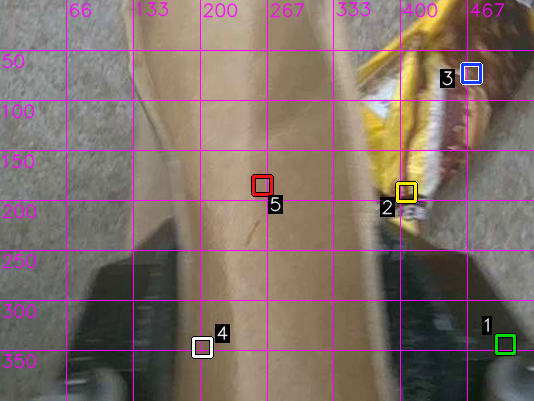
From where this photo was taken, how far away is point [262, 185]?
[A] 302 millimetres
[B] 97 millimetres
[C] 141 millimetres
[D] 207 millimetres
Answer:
C
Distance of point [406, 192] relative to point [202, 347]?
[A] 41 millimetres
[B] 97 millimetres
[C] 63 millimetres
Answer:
B
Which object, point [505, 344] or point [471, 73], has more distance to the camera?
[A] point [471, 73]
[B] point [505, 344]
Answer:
A
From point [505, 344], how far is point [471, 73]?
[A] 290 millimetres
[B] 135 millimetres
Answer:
B
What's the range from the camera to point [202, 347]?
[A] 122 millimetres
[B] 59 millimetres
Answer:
A
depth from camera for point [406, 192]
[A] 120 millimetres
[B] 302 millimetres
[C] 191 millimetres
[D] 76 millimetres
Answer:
C
